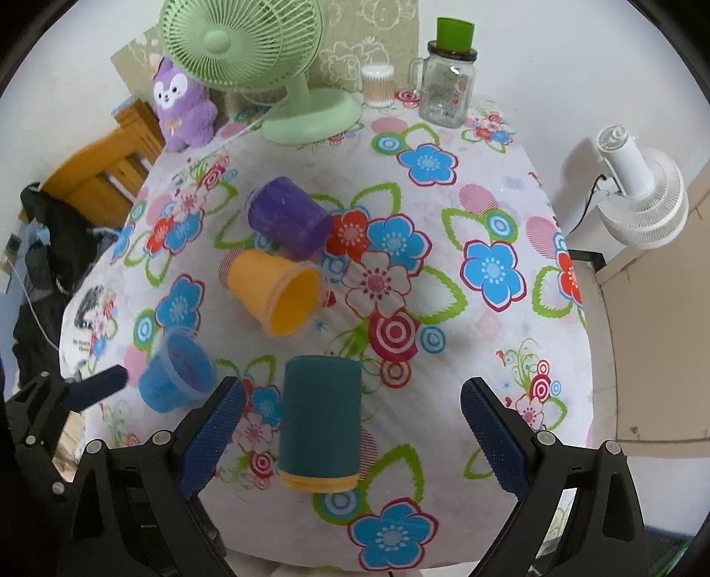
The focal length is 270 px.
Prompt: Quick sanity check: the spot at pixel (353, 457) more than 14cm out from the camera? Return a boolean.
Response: True

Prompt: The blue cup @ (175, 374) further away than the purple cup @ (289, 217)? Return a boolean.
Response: False

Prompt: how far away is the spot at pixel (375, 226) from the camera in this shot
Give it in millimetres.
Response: 302mm.

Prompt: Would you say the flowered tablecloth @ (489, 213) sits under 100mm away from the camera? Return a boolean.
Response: False

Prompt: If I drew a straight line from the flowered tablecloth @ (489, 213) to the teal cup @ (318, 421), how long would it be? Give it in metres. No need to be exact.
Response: 0.30m.

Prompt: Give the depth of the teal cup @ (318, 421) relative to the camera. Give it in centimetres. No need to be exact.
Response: 19cm.

